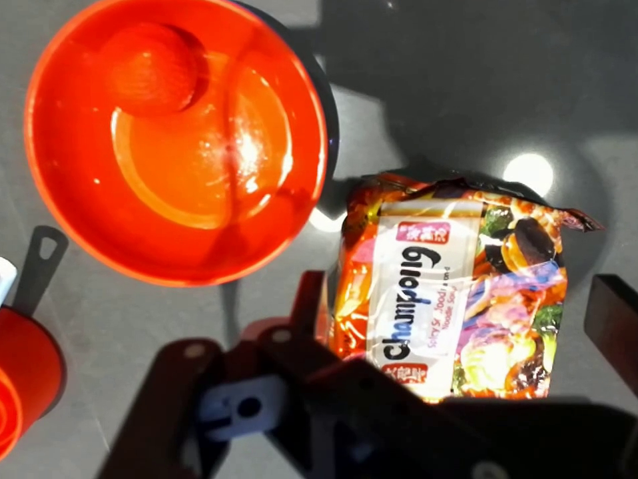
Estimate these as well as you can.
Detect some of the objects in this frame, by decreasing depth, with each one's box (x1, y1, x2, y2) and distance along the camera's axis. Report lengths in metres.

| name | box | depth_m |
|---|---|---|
| red bowl | [25, 0, 328, 286] | 0.286 |
| instant noodle packet | [317, 174, 602, 402] | 0.265 |
| red ball | [100, 23, 197, 116] | 0.225 |

